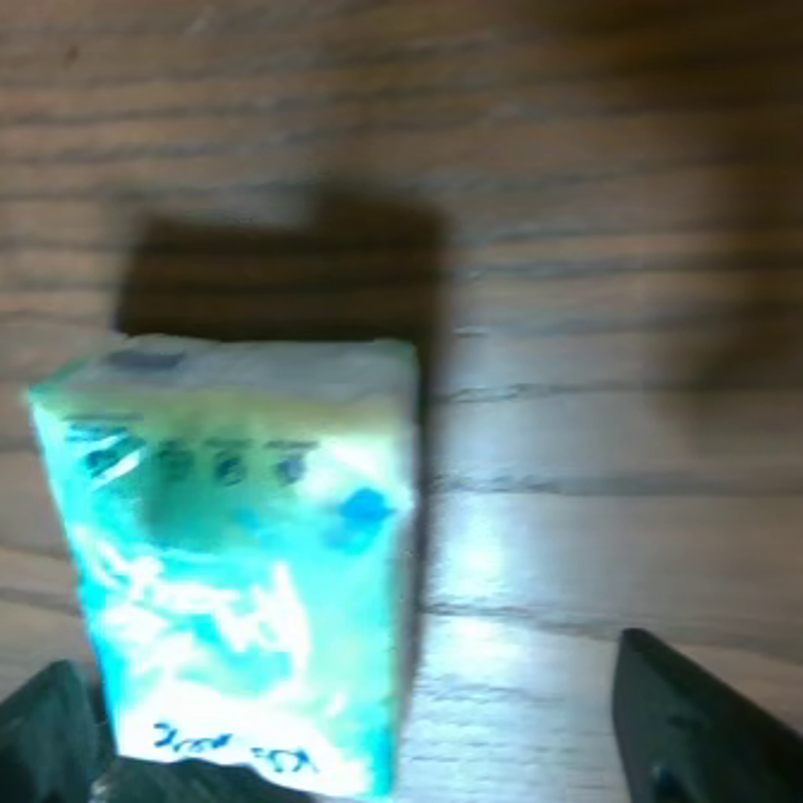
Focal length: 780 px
Operator: How far forward is the teal tissue pack near (x=226, y=444), measured from the fingertips along where the gripper points? Tell me briefly.
Robot: I'd say 15mm.
Operator: How far does the teal tissue pack near (x=226, y=444) sit to either side of the jaws? Tell me briefly.
Robot: Just about 12mm to the left.
